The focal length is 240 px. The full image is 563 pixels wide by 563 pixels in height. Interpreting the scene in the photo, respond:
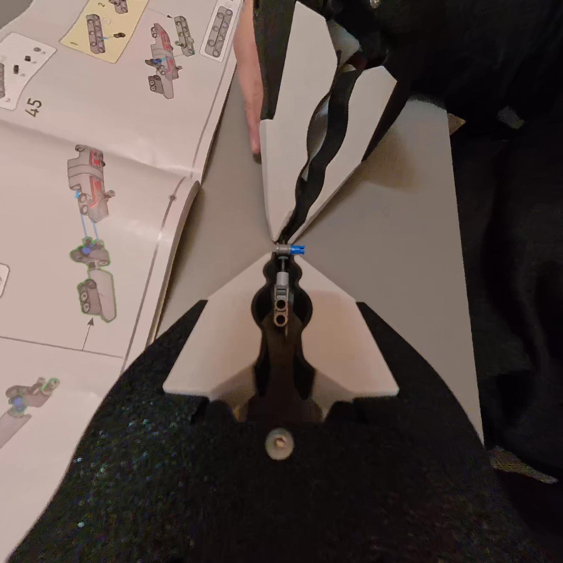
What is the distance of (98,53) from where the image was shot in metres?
0.153

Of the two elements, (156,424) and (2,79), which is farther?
(2,79)

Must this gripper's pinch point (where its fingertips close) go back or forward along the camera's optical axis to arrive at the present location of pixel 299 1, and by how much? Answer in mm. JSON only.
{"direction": "back", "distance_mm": 60}

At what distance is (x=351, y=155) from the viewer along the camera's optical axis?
0.133m

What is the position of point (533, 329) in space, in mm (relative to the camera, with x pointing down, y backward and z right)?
(37, -184, 197)

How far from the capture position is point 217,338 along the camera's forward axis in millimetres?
80

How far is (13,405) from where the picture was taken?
103 millimetres

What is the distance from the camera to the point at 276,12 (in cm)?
9.1

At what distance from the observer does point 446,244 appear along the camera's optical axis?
197 millimetres

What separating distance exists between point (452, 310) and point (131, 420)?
0.209m

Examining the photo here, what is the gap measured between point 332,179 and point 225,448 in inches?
5.22

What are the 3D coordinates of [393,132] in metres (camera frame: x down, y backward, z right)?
(-0.134, -0.213, 0.101)

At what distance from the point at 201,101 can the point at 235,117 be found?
2.4 centimetres

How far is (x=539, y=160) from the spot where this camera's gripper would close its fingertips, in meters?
0.256

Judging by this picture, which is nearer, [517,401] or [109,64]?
[109,64]

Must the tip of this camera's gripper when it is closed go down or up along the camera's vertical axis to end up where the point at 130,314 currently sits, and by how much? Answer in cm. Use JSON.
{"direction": "down", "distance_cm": 3.1}

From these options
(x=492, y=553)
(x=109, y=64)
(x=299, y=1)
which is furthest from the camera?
(x=109, y=64)

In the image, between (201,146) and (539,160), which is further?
(539,160)

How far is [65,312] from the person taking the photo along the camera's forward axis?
112 millimetres

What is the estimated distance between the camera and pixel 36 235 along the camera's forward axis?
0.109m

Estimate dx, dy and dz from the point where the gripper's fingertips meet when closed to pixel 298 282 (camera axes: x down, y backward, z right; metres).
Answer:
(0.015, 0.045, 0.008)

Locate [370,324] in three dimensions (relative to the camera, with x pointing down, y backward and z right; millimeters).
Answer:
(15, -86, 32)

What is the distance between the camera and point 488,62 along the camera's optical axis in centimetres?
21.2

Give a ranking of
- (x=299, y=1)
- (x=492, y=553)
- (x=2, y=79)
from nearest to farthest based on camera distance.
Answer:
(x=492, y=553) → (x=299, y=1) → (x=2, y=79)

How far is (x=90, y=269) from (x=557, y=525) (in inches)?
13.14

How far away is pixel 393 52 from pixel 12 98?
0.203 m

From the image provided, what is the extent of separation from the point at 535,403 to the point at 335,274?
19.2cm
